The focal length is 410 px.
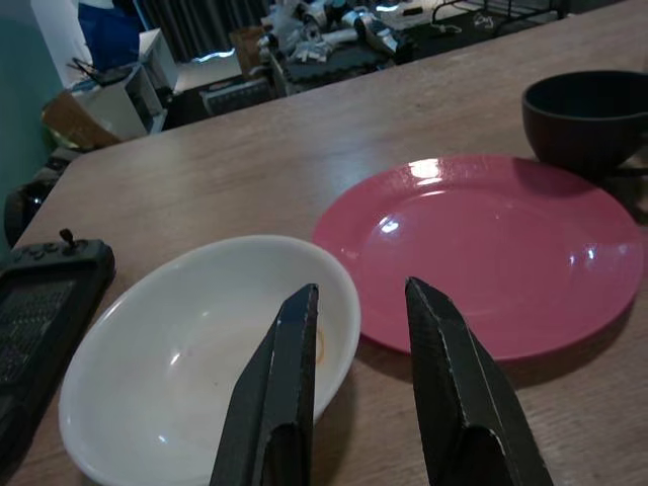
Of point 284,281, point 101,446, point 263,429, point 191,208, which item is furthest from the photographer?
point 191,208

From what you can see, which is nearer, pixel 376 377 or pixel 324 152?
pixel 376 377

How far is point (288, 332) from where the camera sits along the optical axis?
3.29 inches

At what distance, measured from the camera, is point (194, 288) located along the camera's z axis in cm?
27.2

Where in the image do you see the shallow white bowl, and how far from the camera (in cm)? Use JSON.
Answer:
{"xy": [193, 354], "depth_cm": 25.4}

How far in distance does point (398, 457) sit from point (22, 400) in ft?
0.715

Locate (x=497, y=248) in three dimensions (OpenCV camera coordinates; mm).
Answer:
(116, 6, 278)

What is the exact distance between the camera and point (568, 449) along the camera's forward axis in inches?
6.94

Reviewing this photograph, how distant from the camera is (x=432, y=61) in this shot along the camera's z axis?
62.8 centimetres

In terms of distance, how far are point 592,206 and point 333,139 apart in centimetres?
28.9

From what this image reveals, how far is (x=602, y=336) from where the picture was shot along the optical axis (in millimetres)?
216

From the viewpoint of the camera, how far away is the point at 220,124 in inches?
24.36

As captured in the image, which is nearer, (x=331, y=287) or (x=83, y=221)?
(x=331, y=287)

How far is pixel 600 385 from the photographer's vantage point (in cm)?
19.4

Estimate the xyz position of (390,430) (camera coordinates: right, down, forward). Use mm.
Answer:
(31, 93, 200)

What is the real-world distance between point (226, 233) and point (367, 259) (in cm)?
14.8

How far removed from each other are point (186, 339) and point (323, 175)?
8.76 inches

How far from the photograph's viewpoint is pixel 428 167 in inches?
13.97
